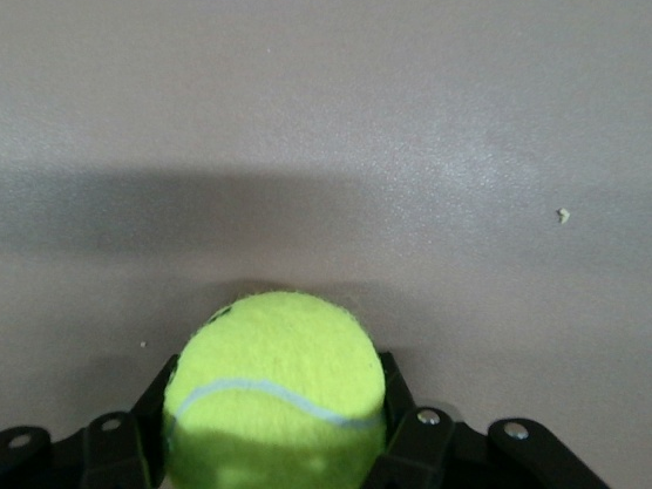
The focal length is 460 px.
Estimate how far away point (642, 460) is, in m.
0.170
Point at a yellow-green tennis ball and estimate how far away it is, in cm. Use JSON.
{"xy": [274, 398], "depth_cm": 11.4}
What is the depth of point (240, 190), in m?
0.162
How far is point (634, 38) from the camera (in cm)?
16.2
